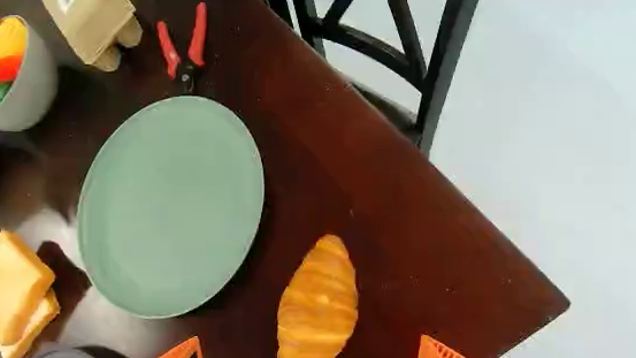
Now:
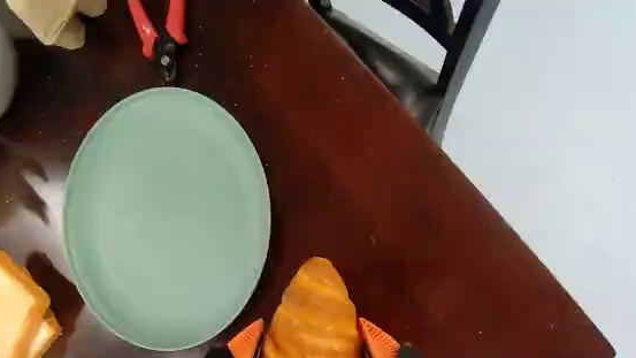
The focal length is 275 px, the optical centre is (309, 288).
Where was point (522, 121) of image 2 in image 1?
[498, 164]
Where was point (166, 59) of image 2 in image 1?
[186, 76]
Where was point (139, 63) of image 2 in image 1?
[162, 87]
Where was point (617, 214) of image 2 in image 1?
[593, 244]
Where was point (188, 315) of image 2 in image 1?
[183, 287]
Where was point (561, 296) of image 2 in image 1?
[518, 253]
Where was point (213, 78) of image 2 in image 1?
[223, 92]
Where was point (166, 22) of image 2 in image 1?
[188, 50]
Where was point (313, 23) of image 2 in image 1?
[305, 51]
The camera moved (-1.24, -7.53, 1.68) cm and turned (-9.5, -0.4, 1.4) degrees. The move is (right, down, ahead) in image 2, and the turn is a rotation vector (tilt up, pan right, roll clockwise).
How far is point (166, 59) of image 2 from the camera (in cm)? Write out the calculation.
Match in image 1: (186, 76)
Lens distortion: small
With the camera's turn undone = (186, 76) rotated by (9.5, 0.4, -1.4) degrees = (162, -3)
Shift in y = -3 − 59 = -62 px
Pixels from centre = -3 − 288 = -291 px
Depth = (focal length × move down − pixels from centre × move ahead) ÷ shift = (275 × (-7.53) − (-291) × 1.68) ÷ (-62) = (-2070.75 − (-488.88)) ÷ (-62) = -1581.87 ÷ (-62) = 25.5 cm
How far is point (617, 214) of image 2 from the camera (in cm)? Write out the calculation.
Match in image 1: (593, 244)
Lens distortion: too large to triangulate
Depth by eye ≈ 75.5 cm
